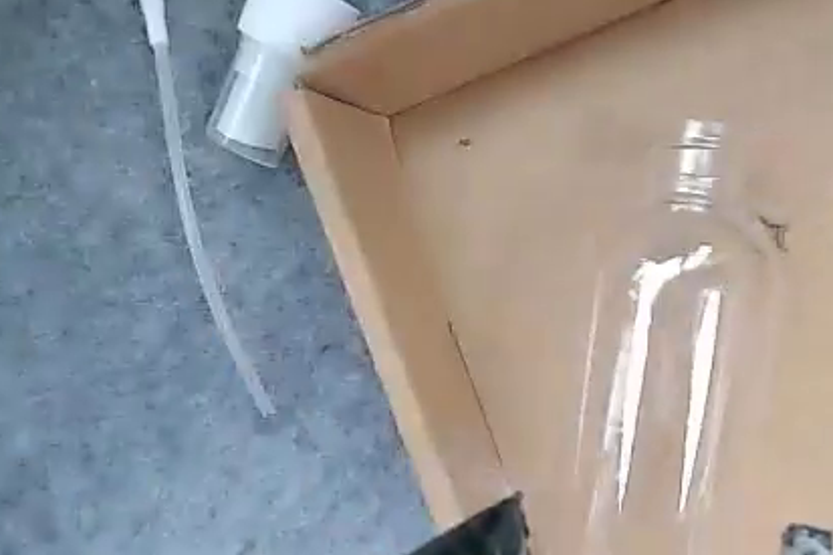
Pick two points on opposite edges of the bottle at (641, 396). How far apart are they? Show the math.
True size ≈ 3.6 cm
Edge pixels: (583, 387), (740, 413)
Size in the image = √((740 − 583)² + (413 − 387)²) = 159 px
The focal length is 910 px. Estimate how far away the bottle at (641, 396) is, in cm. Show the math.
Distance from the camera = focal length × true size / size in the image = 910 × 3.6 / 159 = 20.6 cm
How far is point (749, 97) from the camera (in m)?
0.196
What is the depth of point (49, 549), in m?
0.237
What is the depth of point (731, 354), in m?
0.205
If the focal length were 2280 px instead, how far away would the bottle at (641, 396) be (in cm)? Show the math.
Distance from the camera = focal length × true size / size in the image = 2280 × 3.6 / 159 = 51.6 cm
